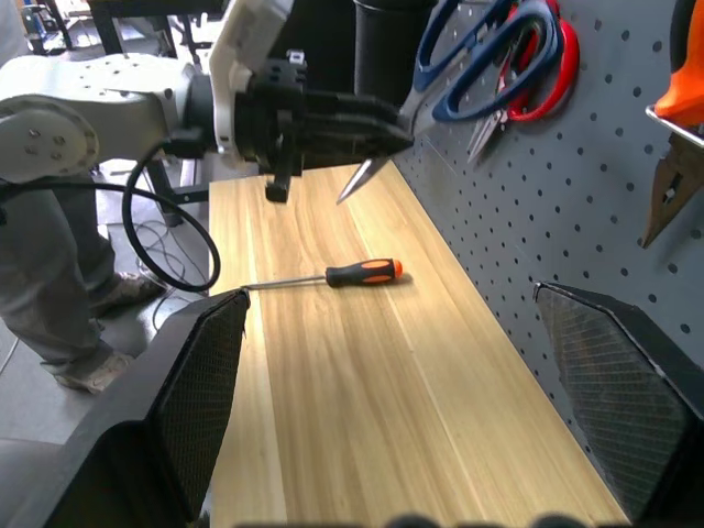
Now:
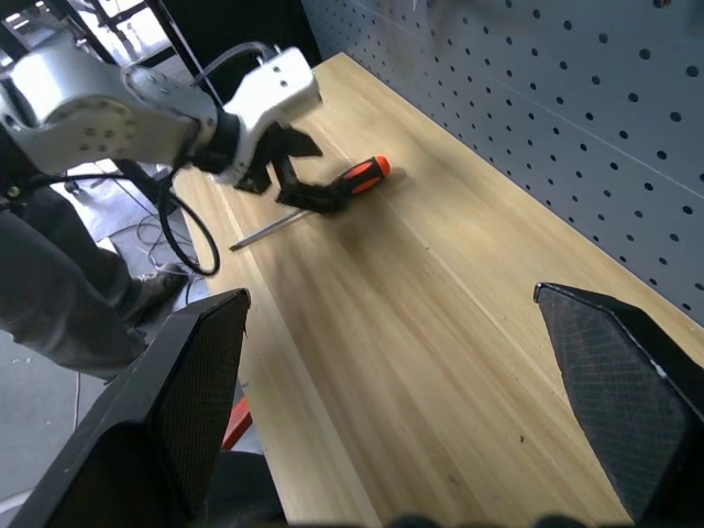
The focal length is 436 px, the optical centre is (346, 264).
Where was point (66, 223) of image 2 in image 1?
[78, 199]
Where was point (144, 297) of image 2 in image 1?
[117, 294]
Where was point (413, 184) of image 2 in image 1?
[416, 294]
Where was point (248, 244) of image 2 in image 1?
[257, 289]
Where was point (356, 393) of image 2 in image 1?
[311, 455]
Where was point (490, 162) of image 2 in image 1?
[485, 299]
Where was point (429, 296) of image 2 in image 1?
[400, 393]
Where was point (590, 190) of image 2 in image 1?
hidden
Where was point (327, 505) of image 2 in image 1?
out of view
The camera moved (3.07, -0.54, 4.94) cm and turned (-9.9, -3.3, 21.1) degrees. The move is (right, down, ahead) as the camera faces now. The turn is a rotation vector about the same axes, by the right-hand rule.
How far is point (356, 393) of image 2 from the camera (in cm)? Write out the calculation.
In image 1: (311, 455)
Lens distortion: small
Without the rotation = (311, 455) rotated by (9.9, 3.3, -21.1) degrees = (391, 368)
Parallax in x = 391 - 356 = 35 px
Pixels from centre = 391 - 346 = 45 px
Depth = (focal length * move right - pixels from centre * move ahead) / parallax = (436 * 3.07 - 45 * 4.94) / 35 = (1338.52 - 222.3) / 35 = 1116.22 / 35 = 31.9 cm
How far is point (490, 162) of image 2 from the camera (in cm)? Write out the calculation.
In image 1: (485, 299)
Lens distortion: small
Without the rotation = (485, 299) rotated by (9.9, 3.3, -21.1) degrees = (504, 166)
Parallax in x = 504 - 490 = 14 px
Pixels from centre = 504 - 346 = 158 px
Depth = (focal length * move right - pixels from centre * move ahead) / parallax = (436 * 3.07 - 158 * 4.94) / 14 = (1338.52 - 780.52) / 14 = 558 / 14 = 39.9 cm
